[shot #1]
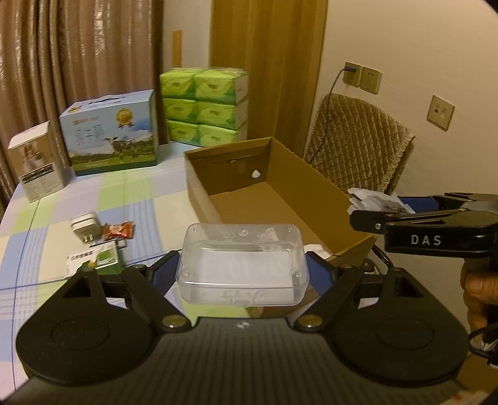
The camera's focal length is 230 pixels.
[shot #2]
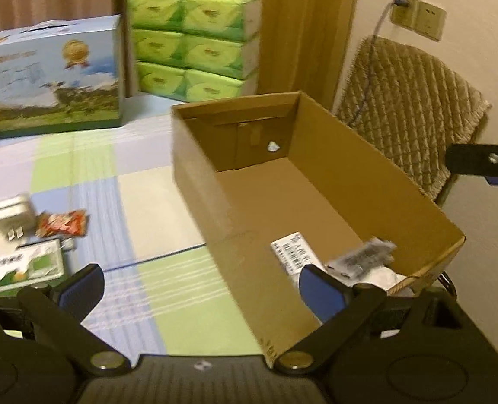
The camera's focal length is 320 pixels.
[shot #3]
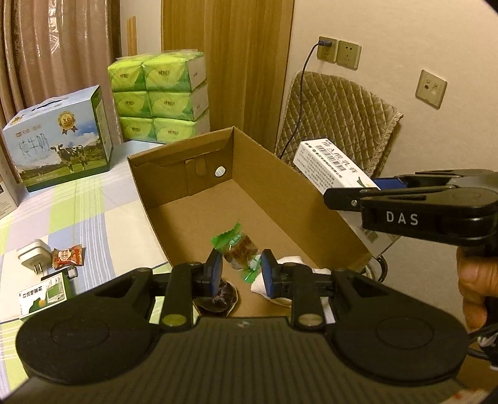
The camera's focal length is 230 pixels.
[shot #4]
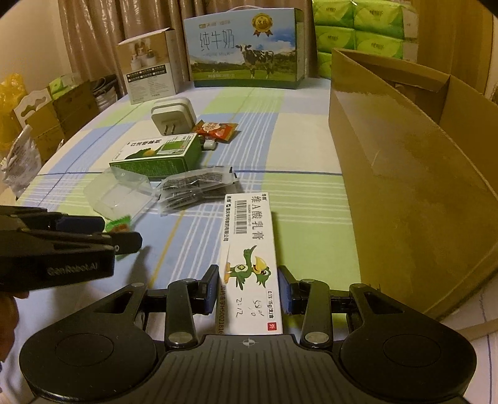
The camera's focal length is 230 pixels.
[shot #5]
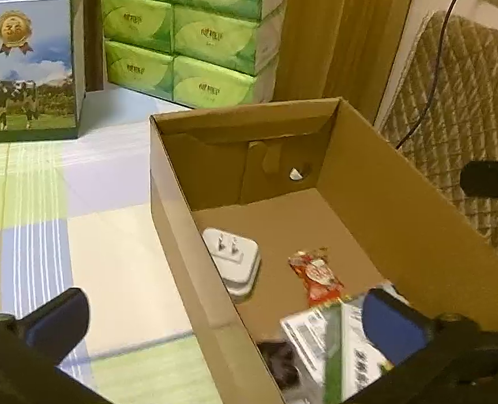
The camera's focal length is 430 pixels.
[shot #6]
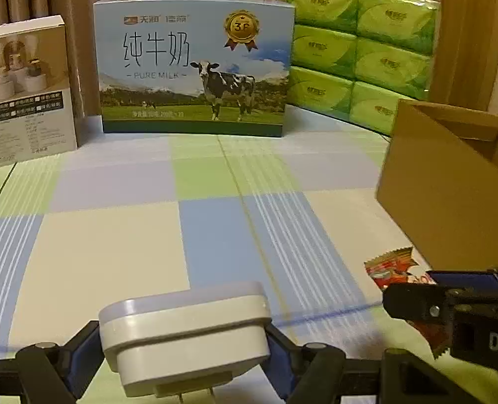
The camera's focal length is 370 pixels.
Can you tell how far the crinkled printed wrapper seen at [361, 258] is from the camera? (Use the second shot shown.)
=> Somewhere near 35.1 cm.
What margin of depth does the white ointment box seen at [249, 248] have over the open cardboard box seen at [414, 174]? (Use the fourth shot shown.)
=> Approximately 5.9 cm.
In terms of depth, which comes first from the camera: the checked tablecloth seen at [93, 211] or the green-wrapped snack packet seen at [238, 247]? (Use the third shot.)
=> Closer: the green-wrapped snack packet
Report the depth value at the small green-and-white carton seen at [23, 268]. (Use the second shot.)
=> 29.3 cm.
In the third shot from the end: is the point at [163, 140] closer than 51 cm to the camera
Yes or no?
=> Yes
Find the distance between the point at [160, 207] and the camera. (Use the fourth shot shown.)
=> Around 23.2 cm.
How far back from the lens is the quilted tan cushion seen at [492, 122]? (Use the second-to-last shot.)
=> Approximately 68.1 cm.
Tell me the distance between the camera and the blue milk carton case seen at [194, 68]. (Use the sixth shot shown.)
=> About 48.4 cm.
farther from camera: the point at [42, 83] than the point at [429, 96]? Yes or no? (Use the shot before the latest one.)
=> No
